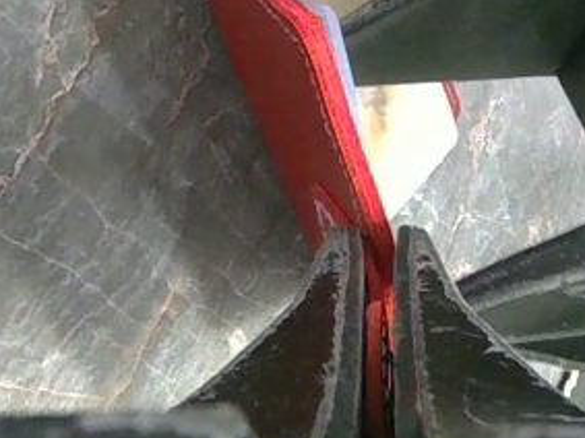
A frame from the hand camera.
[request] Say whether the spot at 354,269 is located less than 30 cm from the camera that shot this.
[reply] yes
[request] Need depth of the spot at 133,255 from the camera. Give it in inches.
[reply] around 7.7 in
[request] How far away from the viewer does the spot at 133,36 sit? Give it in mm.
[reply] around 193 mm
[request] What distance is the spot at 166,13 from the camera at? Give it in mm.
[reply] around 199 mm
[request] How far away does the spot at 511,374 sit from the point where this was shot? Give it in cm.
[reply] around 8.5 cm
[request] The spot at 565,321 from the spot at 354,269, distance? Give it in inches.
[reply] around 3.3 in
